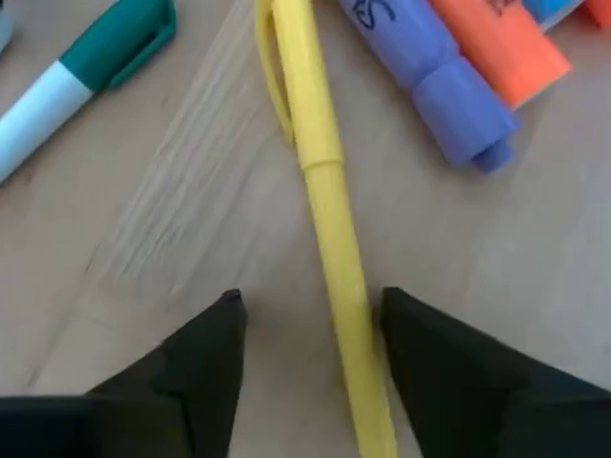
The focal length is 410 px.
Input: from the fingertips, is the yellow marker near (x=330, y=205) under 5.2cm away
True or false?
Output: True.
